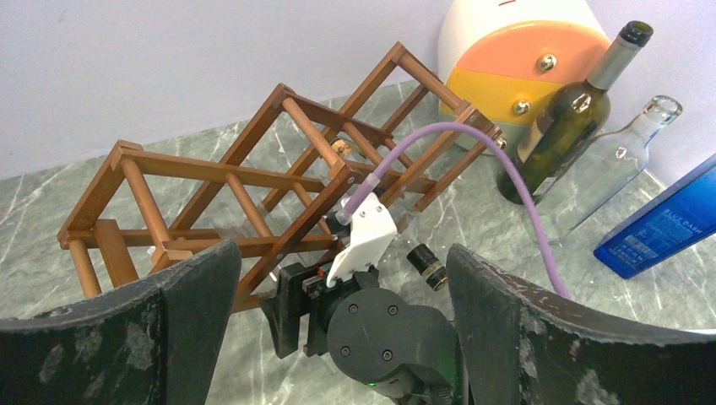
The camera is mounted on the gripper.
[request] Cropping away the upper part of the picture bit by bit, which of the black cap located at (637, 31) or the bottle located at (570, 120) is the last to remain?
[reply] The bottle
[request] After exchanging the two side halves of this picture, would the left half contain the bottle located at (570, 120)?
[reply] Yes
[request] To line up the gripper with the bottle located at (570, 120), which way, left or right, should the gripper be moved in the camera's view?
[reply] Right
